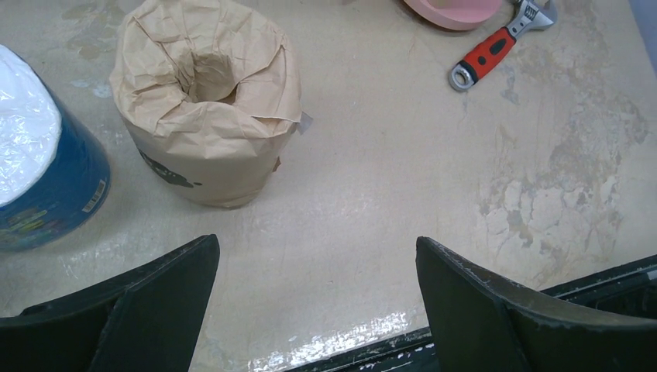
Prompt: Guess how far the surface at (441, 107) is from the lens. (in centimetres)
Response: Maybe 39.9 centimetres.

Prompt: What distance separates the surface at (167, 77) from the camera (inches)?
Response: It's roughly 7.3 inches from the lens.

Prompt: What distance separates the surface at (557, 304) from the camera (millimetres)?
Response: 76 millimetres.

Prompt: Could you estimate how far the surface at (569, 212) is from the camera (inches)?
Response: 17.0 inches or so.

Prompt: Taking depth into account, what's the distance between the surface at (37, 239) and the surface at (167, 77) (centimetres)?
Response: Looks like 15.2 centimetres.

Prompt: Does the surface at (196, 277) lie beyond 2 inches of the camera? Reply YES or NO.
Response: YES

